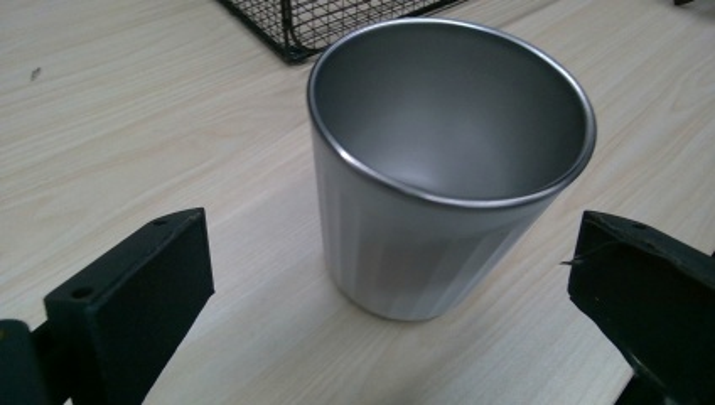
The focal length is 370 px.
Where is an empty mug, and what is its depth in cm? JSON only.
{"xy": [447, 169], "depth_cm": 17.7}
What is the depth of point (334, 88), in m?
0.133
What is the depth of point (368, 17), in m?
0.326
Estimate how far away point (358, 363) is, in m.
0.158
